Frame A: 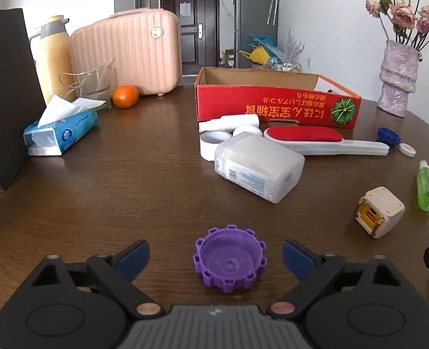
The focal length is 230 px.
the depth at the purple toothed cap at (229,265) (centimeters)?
About 16.8 centimetres.

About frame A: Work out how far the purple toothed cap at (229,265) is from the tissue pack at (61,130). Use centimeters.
The distance is about 34.3 centimetres.

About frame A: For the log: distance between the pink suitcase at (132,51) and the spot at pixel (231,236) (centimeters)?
Around 52.2 centimetres, point to point.

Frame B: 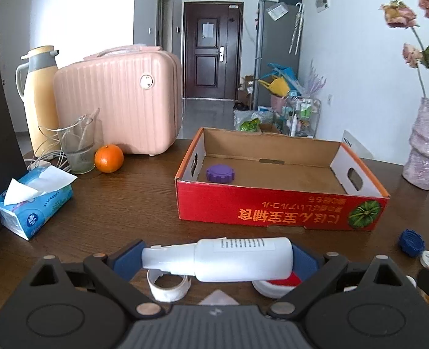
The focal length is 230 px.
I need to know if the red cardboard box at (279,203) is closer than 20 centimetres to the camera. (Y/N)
N

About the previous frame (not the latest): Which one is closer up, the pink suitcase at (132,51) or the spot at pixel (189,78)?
The pink suitcase at (132,51) is in front.

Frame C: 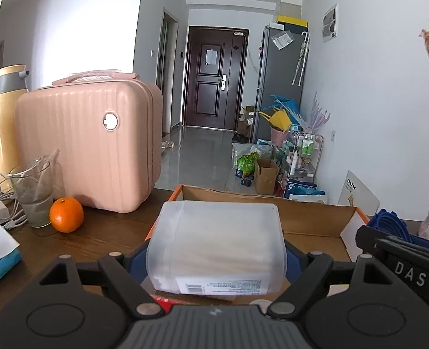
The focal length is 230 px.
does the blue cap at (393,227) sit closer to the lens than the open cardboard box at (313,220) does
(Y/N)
Y

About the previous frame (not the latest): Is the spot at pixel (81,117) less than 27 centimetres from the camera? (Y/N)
N

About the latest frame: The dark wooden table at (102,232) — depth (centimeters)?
It's about 34.2 centimetres away.

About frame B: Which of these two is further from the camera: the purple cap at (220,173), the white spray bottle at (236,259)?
That's the purple cap.

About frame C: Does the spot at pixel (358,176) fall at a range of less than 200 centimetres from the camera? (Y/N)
Y

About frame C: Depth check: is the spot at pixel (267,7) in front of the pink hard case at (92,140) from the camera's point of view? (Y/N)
N

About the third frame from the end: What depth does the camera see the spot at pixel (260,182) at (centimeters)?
About 22.5 centimetres from the camera.

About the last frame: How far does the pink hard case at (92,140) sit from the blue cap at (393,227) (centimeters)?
It comes to 40.7 centimetres.

